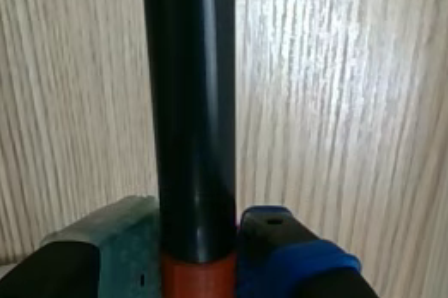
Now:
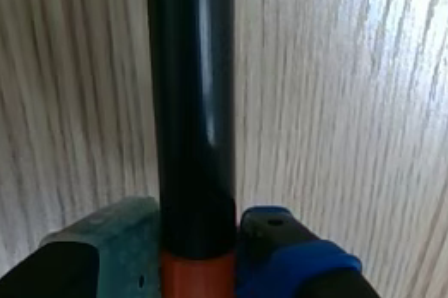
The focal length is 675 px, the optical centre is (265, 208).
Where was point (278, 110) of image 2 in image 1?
[119, 4]
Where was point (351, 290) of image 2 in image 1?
on the gripper
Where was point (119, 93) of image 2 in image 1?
out of view
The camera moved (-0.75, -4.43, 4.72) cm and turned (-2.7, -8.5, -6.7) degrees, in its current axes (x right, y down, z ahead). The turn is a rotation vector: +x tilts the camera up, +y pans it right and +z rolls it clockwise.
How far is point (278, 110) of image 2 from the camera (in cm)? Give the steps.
Match in image 1: (119, 4)
Lens distortion: small
Corrected for the turn = (119, 4) rotated by (2.7, 8.5, 6.7) degrees = (246, -37)
Shift in y = -37 - 110 = -147 px
Pixels from centre = -37 - 208 = -245 px
Depth = (focal length * move down - pixels from centre * move ahead) / shift = (675 * (-4.43) - (-245) * 4.72) / (-147) = (-2990.25 - (-1156.4)) / (-147) = -1833.85 / (-147) = 12.5 cm
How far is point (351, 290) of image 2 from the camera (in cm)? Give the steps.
Match in image 1: it moves with the camera, so can't triangulate
Estimated depth ~ 8.8 cm
